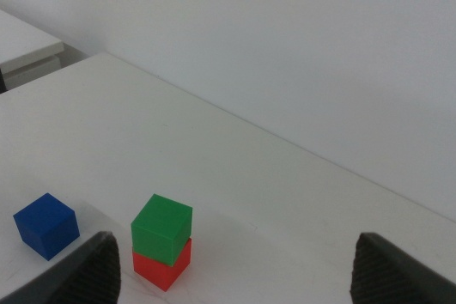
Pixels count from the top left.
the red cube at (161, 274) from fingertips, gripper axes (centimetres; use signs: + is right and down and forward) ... (-7.3, +21.6, +27.5)
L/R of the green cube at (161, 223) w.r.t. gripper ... left
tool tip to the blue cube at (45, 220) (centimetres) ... 41.1
